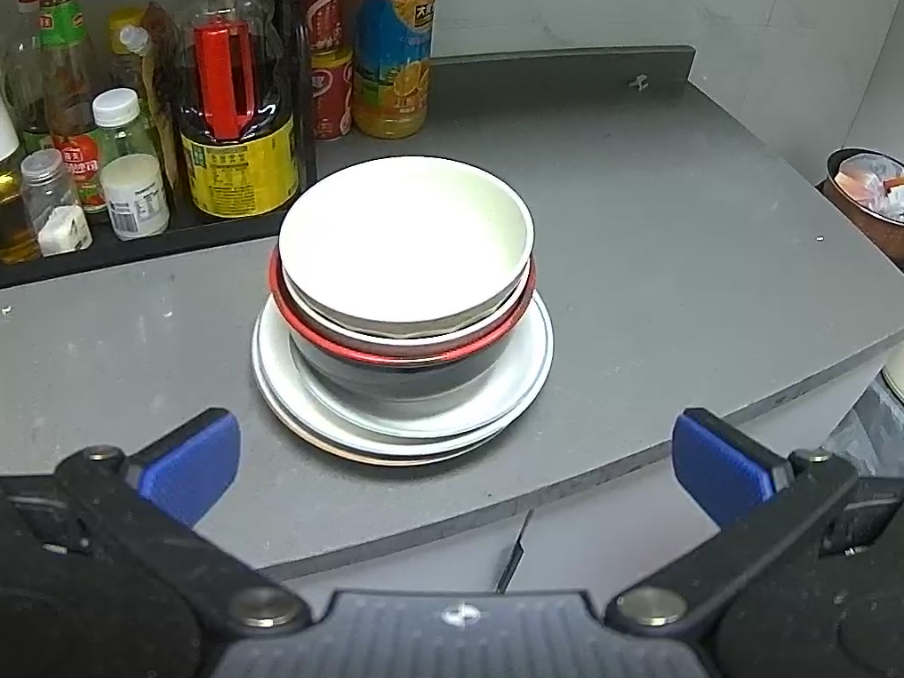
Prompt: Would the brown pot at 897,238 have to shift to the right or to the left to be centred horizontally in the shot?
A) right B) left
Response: B

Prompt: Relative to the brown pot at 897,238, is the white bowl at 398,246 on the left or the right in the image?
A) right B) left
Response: B

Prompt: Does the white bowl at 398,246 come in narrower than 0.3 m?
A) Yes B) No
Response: A

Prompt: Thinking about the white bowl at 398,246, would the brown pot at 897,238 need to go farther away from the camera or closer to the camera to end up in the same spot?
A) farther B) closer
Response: B

